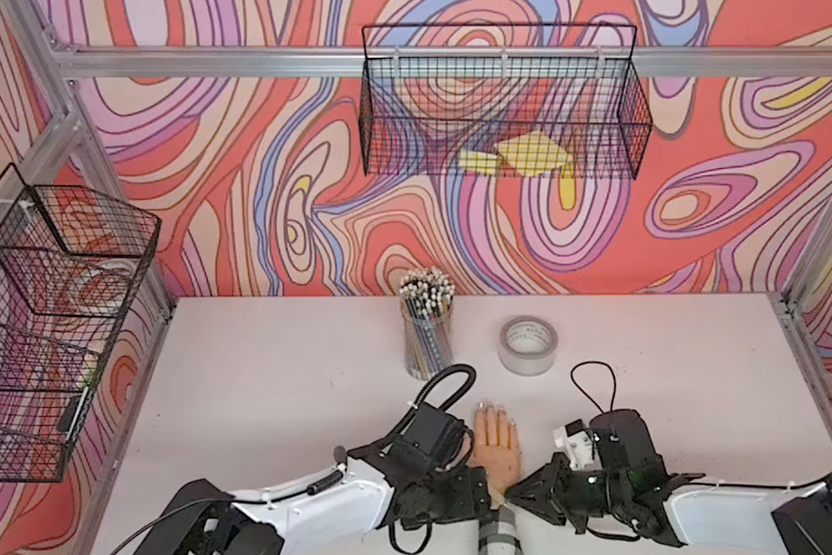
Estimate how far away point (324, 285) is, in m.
1.24
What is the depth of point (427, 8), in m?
0.89
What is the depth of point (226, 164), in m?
1.05
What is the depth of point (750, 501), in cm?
59.1
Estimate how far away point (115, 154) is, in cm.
102.9
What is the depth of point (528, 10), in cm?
89.6
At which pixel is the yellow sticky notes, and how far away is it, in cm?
(535, 155), 93.3 cm
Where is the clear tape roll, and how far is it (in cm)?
(526, 344), 115.1 cm
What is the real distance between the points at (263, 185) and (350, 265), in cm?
20.8
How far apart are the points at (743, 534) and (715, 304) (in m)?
0.75
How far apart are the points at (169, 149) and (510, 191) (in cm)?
54.5
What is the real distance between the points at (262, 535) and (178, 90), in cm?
75.0
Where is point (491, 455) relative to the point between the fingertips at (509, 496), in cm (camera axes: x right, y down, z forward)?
-1.9, -4.7, 7.5
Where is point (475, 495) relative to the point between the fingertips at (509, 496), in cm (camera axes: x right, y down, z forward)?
-4.9, -1.6, -7.6
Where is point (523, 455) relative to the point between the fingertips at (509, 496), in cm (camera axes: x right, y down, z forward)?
3.1, -4.3, 10.4
